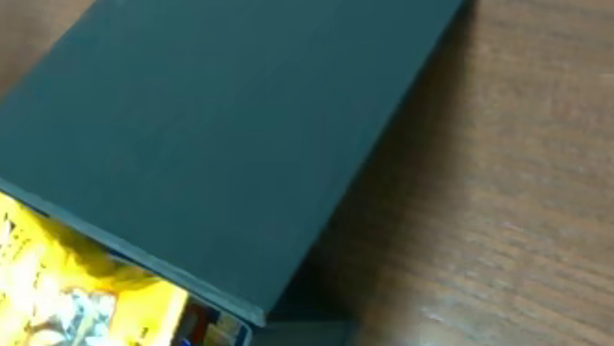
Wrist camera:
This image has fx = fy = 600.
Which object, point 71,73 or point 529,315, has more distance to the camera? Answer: point 71,73
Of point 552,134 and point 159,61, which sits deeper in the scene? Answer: point 159,61
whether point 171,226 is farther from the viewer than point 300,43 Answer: No
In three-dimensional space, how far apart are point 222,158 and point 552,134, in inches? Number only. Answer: 5.4
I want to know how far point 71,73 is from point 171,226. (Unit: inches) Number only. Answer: 4.9
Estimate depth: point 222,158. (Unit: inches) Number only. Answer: 9.8
